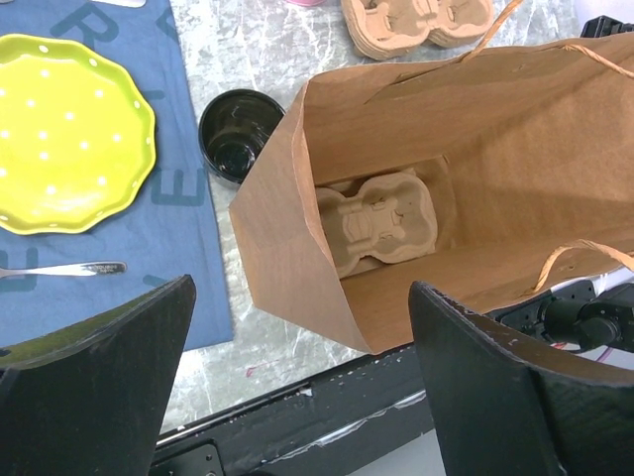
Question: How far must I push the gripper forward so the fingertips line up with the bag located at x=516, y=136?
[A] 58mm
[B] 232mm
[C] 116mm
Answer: [B]

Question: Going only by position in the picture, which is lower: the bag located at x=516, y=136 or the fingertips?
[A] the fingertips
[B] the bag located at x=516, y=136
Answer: [A]

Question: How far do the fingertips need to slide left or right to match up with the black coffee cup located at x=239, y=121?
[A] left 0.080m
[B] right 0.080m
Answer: [A]

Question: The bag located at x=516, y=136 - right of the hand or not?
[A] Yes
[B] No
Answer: [A]

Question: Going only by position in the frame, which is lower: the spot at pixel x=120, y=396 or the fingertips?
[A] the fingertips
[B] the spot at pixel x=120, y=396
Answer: [B]

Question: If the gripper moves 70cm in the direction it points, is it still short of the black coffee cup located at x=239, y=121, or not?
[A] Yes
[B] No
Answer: [B]

